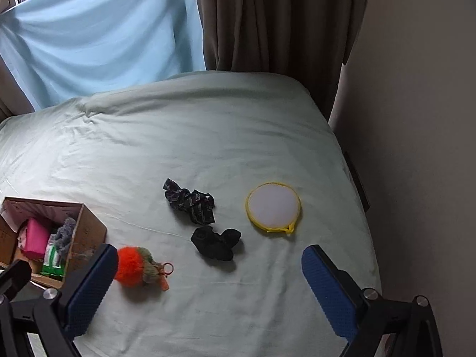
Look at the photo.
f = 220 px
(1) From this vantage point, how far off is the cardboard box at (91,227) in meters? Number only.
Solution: 0.356
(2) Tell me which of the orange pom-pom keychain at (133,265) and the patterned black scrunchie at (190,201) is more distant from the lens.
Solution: patterned black scrunchie
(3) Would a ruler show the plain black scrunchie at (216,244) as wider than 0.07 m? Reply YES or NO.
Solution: NO.
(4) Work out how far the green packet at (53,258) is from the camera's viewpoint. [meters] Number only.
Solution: 0.339
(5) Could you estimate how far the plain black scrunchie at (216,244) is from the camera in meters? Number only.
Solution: 0.349
